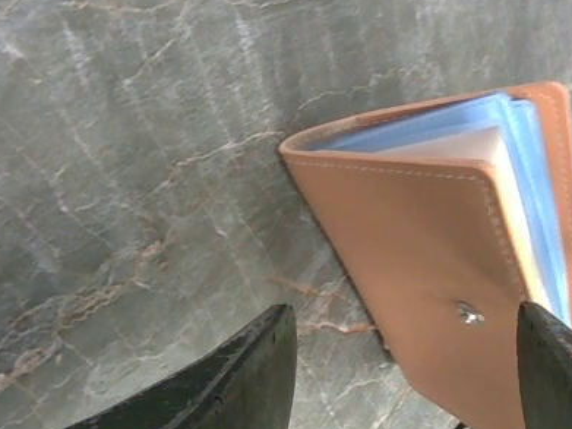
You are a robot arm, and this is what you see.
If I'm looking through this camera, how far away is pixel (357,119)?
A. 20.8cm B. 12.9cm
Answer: A
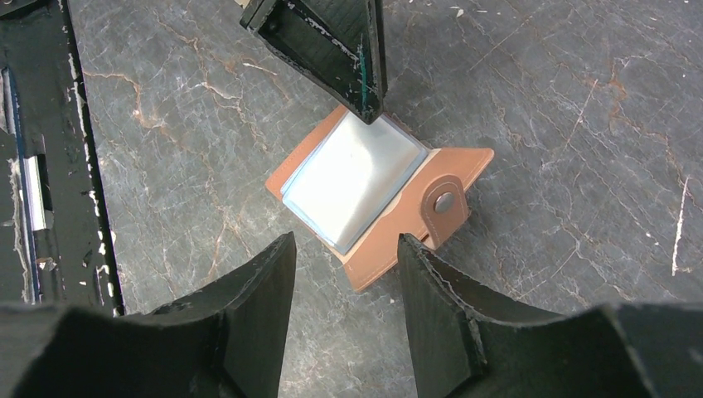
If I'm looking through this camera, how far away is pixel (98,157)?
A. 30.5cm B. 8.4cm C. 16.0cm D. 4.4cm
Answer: A
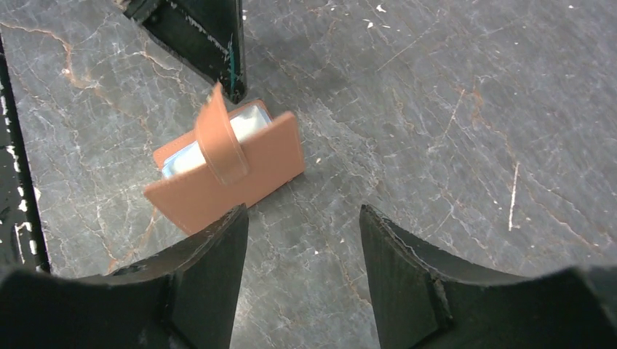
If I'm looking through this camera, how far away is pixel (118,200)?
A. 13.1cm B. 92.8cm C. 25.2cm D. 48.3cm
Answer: C
